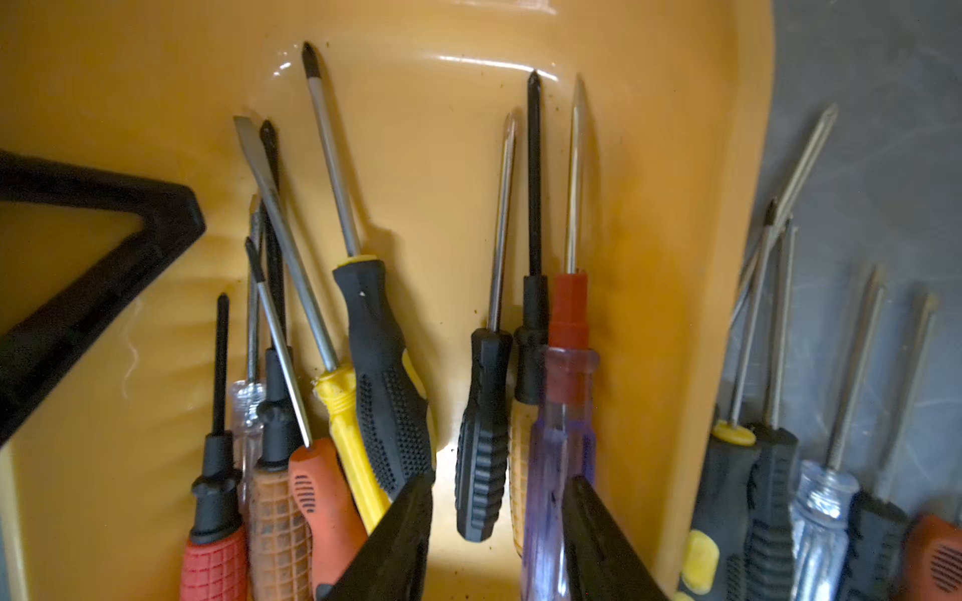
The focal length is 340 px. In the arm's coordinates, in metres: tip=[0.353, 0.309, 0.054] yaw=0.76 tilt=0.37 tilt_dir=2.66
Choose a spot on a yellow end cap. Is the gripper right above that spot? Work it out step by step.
Yellow end cap: at (699, 566)
Spot straight below the gripper: (494, 455)
Error right in the image: about 0.071 m
Error up in the image: about -0.037 m
Image right, in the arm's axes = (cos(yaw), sin(yaw)) = (cos(0.76), sin(0.76)) = (0.725, 0.689)
Image up, in the arm's axes = (-sin(yaw), cos(yaw)) = (-0.689, 0.725)
Move = error right * image right + error up * image up = 0.071 * (0.725, 0.689) + (-0.037) * (-0.689, 0.725) = (0.077, 0.022) m
New position = tip + move = (0.353, 0.309) + (0.077, 0.022) = (0.430, 0.331) m
Length of the move = sqrt(0.077^2 + 0.022^2) = 0.080 m
Lined up (within 0.02 m)? 0.080 >= 0.02, so no
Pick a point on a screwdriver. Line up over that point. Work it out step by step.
Screwdriver: at (482, 439)
Spot straight below the gripper: (494, 455)
Error right in the image: about -0.004 m
Error up in the image: about 0.005 m
Image right, in the arm's axes = (cos(yaw), sin(yaw)) = (cos(0.76), sin(0.76)) = (0.725, 0.689)
Image up, in the arm's axes = (-sin(yaw), cos(yaw)) = (-0.689, 0.725)
Move = error right * image right + error up * image up = -0.004 * (0.725, 0.689) + 0.005 * (-0.689, 0.725) = (-0.006, 0.001) m
New position = tip + move = (0.353, 0.309) + (-0.006, 0.001) = (0.347, 0.310) m
Length of the move = sqrt((-0.006)^2 + 0.001^2) = 0.006 m
Lined up before the move (within 0.02 m)? 0.006 < 0.02, so yes
